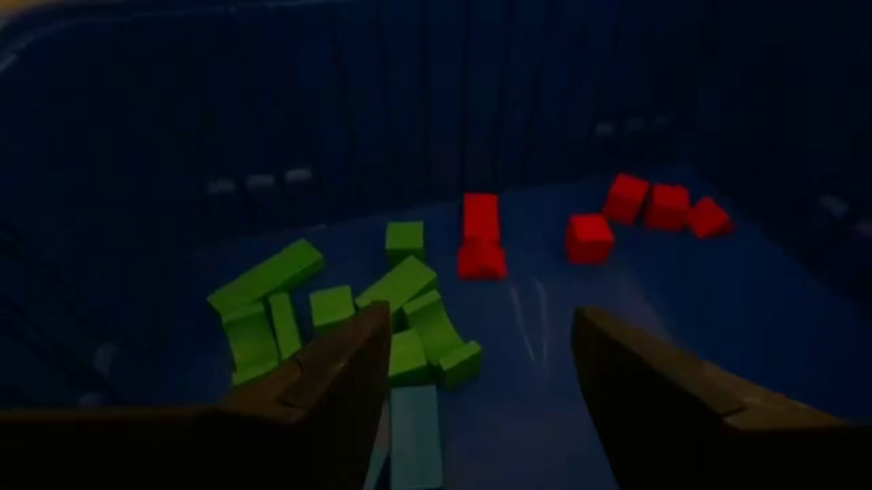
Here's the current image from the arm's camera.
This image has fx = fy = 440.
Suppose the camera were aimed squarely at the blue block at <416, 441>. Which way, left or right, should it pan to center the red brick at <668, 211>?

right

Sliding the blue block at <416, 441> away from the red brick at <668, 211>? Push it left or right, as the camera sees it?

left

